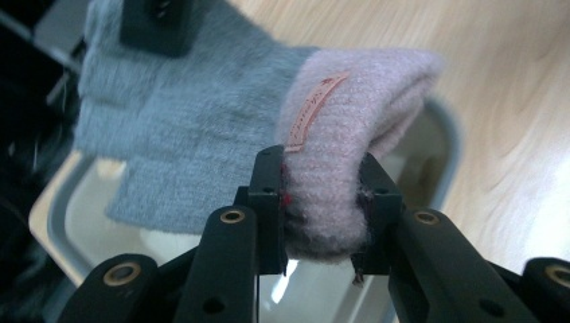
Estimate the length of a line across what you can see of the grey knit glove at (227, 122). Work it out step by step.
Real size ≈ 14.5 cm
Endpoints: (80, 93), (384, 154)
Apparent size = √((384 - 80)² + (154 - 93)²) = 310 px
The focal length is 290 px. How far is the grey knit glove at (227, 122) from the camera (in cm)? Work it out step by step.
Depth = focal length × real size / apparent size = 290 × 14.5 / 310 = 13.6 cm
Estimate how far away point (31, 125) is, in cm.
142.2
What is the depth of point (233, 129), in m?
0.15
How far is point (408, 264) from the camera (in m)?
0.07
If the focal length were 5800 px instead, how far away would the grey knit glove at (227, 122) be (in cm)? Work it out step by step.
Depth = focal length × real size / apparent size = 5800 × 14.5 / 310 = 271.3 cm
